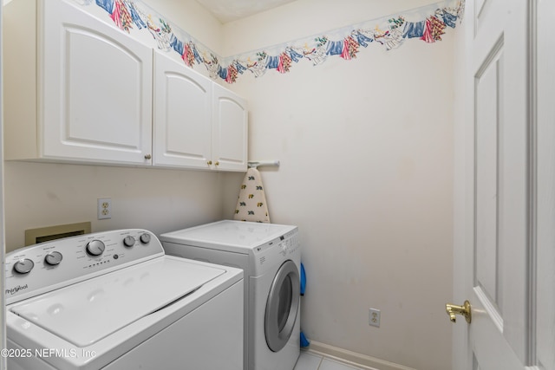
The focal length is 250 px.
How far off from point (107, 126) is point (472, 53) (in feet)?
4.66

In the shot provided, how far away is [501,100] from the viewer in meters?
0.58

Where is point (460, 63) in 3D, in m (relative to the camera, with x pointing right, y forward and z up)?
(1.04, 1.43, 0.69)

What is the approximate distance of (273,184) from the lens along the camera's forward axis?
7.11ft

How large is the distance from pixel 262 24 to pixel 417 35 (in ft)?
4.10

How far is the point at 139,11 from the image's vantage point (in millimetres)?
1592

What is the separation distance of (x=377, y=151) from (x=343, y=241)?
2.33ft

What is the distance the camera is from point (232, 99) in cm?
200

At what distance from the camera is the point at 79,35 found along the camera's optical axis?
3.37ft

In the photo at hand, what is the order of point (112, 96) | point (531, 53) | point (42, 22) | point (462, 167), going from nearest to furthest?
point (531, 53), point (42, 22), point (112, 96), point (462, 167)

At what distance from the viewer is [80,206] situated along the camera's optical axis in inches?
52.0

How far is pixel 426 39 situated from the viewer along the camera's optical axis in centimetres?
167

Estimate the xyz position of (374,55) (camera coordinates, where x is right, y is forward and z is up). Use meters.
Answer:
(0.69, 1.82, 0.92)

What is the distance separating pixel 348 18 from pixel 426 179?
1.31 m

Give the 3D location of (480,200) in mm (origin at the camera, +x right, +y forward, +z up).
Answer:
(572, 714, -44)

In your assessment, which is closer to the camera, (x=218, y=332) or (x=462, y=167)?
(x=218, y=332)

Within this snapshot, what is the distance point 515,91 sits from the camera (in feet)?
1.63

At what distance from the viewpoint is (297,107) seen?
6.80 ft

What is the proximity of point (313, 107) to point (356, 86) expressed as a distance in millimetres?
350

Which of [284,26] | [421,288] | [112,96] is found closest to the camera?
[112,96]

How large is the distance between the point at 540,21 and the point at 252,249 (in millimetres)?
1237

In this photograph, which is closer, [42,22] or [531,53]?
[531,53]

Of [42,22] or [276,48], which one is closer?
[42,22]
